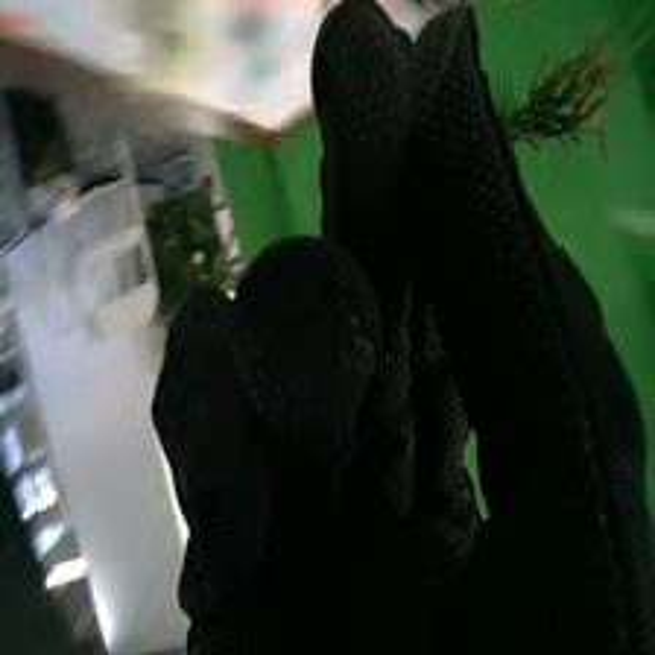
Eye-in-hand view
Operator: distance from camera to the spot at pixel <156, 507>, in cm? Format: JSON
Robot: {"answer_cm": 260.6}
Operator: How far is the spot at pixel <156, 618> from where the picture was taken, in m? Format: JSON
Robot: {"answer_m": 2.721}
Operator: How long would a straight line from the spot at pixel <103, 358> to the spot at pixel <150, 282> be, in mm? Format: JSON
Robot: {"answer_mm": 485}
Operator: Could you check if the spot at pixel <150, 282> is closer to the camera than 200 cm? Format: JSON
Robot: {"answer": false}
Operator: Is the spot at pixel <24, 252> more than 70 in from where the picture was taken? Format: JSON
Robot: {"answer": true}
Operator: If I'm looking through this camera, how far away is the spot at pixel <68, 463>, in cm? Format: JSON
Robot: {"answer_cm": 265.6}
